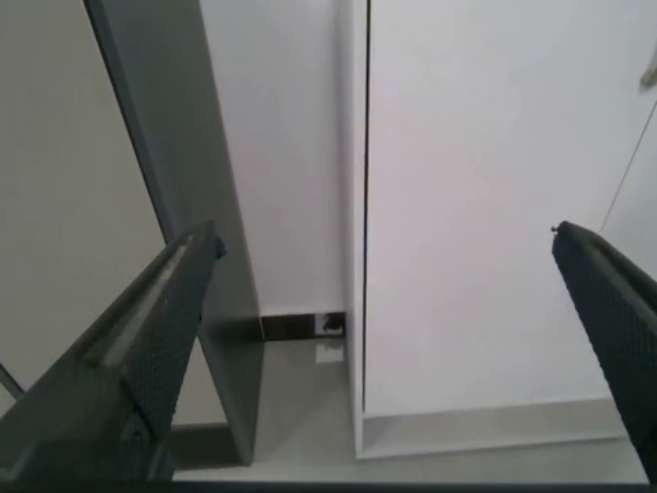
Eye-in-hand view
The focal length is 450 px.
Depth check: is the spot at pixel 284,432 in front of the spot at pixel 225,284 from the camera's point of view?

no

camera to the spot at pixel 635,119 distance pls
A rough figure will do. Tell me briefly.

The spot at pixel 635,119 sits 34 centimeters from the camera.

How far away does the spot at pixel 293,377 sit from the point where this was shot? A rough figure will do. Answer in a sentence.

Seen from the camera, the spot at pixel 293,377 lies at a depth of 83 centimeters.

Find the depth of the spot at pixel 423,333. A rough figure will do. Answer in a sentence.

The spot at pixel 423,333 is at a depth of 52 centimeters.

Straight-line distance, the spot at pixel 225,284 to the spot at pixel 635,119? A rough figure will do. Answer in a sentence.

The distance from the spot at pixel 225,284 to the spot at pixel 635,119 is 49 centimeters.

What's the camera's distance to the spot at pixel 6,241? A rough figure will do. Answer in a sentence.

The z-distance from the camera to the spot at pixel 6,241 is 39 centimeters.

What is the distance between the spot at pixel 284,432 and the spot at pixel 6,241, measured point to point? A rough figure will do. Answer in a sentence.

The actual distance between the spot at pixel 284,432 and the spot at pixel 6,241 is close to 52 centimeters.

